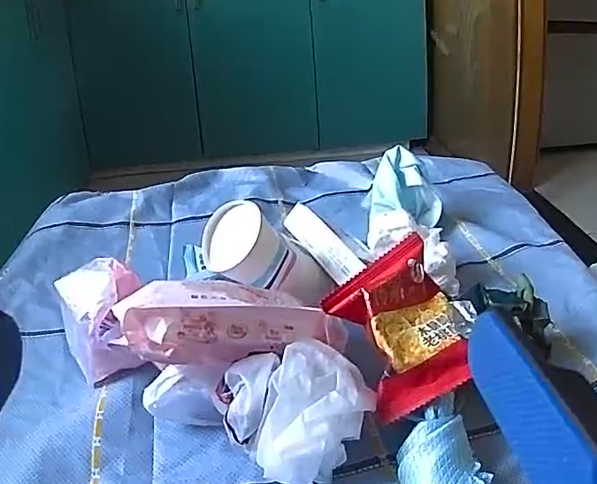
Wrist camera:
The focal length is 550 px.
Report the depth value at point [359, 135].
196 cm
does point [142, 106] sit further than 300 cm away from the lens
no
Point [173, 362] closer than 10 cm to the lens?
no
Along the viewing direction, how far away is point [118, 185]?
183 cm
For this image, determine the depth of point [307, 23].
174 cm
